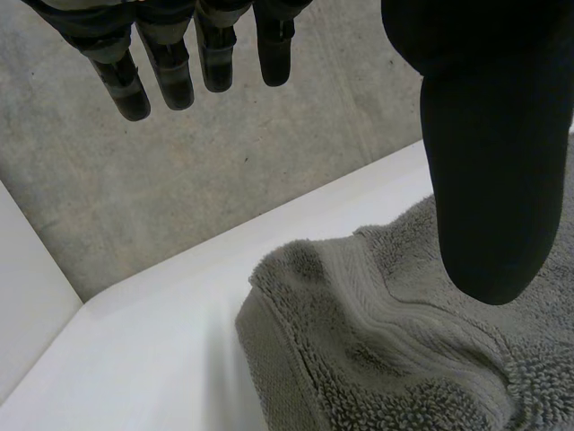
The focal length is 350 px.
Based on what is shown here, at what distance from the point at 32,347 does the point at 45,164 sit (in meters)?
0.28

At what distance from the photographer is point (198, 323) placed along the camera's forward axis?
356 millimetres

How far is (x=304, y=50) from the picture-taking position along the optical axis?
59.3 cm

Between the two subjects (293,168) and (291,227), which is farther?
(293,168)

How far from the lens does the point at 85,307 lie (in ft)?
1.81

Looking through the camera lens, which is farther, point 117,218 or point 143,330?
point 117,218

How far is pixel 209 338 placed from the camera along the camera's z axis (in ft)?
1.06

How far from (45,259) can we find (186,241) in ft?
0.71

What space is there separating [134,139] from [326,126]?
325mm

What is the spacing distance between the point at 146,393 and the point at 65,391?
11.1cm

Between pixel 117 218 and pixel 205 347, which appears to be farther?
pixel 117 218

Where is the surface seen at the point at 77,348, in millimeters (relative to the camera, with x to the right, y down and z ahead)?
(-246, 153, 408)

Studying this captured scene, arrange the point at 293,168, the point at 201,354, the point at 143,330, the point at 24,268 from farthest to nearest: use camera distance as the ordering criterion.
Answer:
the point at 293,168 > the point at 24,268 > the point at 143,330 > the point at 201,354

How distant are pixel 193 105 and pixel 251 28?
0.16 meters

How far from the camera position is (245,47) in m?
0.57

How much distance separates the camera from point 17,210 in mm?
537

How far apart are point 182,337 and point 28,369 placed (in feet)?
0.72

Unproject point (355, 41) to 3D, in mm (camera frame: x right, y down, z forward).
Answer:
(117, -306, 607)

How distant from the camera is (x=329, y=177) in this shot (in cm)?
64.6

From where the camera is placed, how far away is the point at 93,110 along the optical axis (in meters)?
0.55

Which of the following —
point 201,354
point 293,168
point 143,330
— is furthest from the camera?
point 293,168

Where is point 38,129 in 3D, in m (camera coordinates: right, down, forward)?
(-0.386, -0.137, 0.539)

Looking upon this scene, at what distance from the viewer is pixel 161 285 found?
19.58 inches
